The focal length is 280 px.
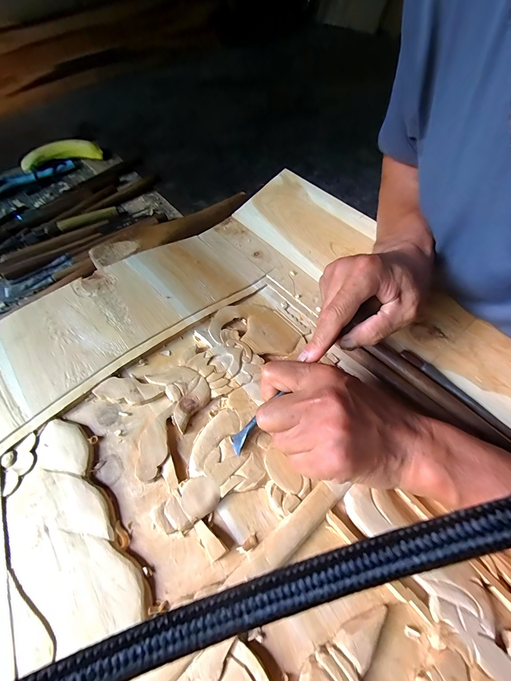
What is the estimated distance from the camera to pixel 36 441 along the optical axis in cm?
23.7

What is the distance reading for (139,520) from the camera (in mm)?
211

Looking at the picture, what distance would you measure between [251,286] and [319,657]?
1.107 ft

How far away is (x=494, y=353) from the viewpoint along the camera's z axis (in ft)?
0.985

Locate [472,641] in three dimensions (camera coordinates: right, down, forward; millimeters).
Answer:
(141, 194, 180)

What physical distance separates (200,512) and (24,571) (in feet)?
0.413

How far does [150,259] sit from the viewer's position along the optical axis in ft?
1.183

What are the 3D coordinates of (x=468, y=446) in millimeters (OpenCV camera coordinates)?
(163, 81, 213)

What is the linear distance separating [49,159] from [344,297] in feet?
2.186

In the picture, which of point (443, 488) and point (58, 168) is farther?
point (58, 168)

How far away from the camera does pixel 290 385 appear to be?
0.226 m

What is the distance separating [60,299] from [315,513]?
0.334m

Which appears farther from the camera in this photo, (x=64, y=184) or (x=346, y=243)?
(x=64, y=184)

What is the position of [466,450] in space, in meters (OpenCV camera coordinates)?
(0.161, 0.084, 0.211)

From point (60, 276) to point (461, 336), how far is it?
1.765 ft

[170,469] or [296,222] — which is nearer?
[170,469]

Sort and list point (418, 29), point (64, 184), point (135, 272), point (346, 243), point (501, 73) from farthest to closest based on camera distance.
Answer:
point (64, 184) → point (346, 243) → point (135, 272) → point (418, 29) → point (501, 73)

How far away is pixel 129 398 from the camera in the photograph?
255mm

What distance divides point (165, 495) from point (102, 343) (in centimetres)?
15.9

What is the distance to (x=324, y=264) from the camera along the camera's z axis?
1.291 ft

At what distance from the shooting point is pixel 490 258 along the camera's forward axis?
0.766 feet

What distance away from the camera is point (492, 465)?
0.204 meters

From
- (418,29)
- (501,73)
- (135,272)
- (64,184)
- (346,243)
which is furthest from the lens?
(64,184)
